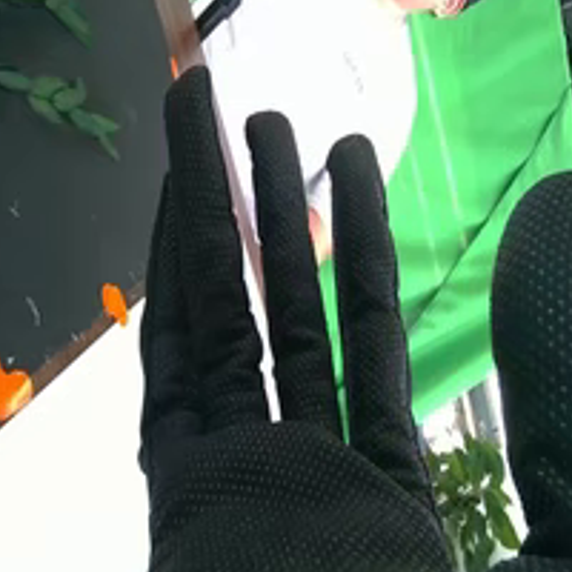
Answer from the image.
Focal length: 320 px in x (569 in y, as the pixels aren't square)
**Question:** How far is the point at (481,161) from me, looking through this camera? Round it.
**Answer:** 137 cm

**Question:** Tell me the distance between the camera and the point at (416,153). Round it.
**Answer:** 138 cm

**Question:** Camera distance of the point at (550,78)? Round it.
**Answer:** 128 cm

**Question:** depth of the point at (87,253)
Round it.
**Answer:** 21 cm

